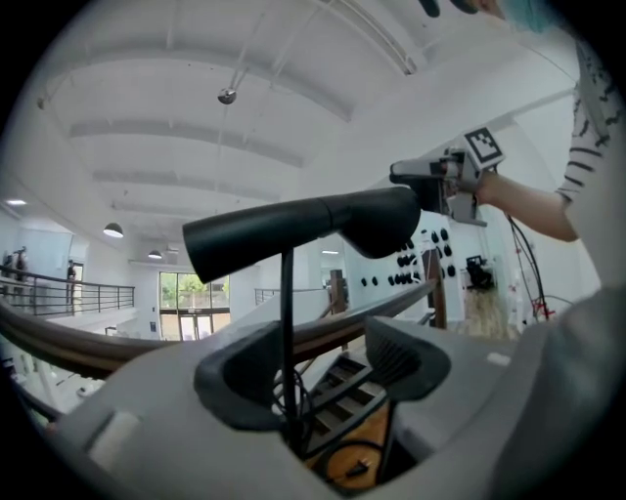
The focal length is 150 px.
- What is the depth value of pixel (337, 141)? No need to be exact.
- 8 ft
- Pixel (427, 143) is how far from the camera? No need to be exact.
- 4 ft
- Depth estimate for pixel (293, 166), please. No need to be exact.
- 11 ft
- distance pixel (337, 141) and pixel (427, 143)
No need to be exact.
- 6 ft
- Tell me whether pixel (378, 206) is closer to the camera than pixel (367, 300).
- yes
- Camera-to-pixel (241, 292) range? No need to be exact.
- 21 ft
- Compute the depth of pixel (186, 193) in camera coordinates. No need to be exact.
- 11 ft
